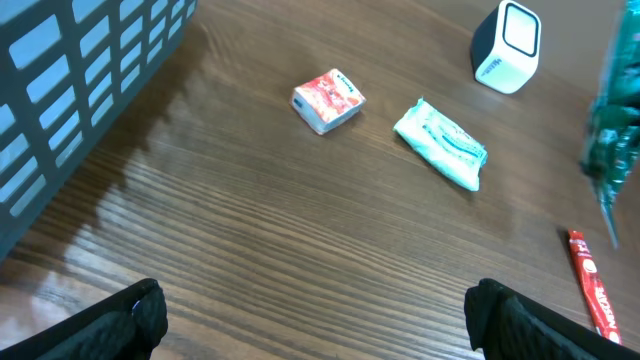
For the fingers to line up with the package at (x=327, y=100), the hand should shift 0.7 centimeters to the right.
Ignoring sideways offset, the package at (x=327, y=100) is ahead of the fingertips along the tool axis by 28.3 centimeters.
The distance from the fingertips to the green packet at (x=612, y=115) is 37.2 centimeters.
